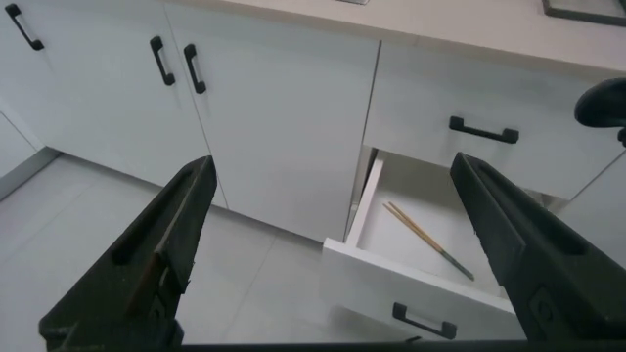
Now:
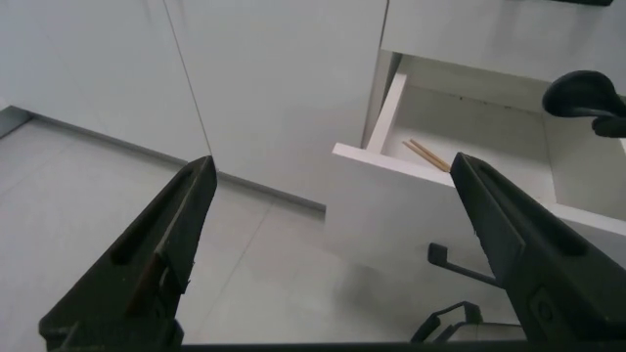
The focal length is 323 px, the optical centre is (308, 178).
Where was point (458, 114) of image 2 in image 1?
[429, 177]
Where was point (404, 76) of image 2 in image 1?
[381, 162]
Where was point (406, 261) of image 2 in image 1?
[379, 311]
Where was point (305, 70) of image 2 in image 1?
[305, 151]
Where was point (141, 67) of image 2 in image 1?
[168, 133]
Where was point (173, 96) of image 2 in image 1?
[194, 155]
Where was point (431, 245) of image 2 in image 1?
[395, 304]
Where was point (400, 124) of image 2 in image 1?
[381, 190]
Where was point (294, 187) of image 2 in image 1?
[295, 227]
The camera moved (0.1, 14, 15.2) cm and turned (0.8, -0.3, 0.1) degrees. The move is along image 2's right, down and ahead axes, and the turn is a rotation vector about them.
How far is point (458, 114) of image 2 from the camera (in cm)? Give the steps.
In image 1: (429, 177)
Lens distortion: small
Without the rotation = (429, 177) rotated by (-0.8, 0.3, -0.1) degrees = (431, 181)
Disparity in y = 181 - 114 = 67 px
Pixels from centre = 181 - 178 = 3 px
Depth = (focal length × move down - pixels from centre × move ahead) / disparity = (323 × 14 - 3 × 15.2) / 67 = (4522 - 45.6) / 67 = 4476.4 / 67 = 66.8 cm
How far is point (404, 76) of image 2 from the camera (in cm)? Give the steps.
In image 1: (381, 162)
Lens distortion: small
Without the rotation = (381, 162) rotated by (-0.8, 0.3, -0.1) degrees = (383, 166)
Disparity in y = 166 - 76 = 90 px
Pixels from centre = 166 - 178 = -12 px
Depth = (focal length × move down - pixels from centre × move ahead) / disparity = (323 × 14 - (-12) × 15.2) / 90 = (4522 - (-182.4)) / 90 = 4704.4 / 90 = 52.3 cm
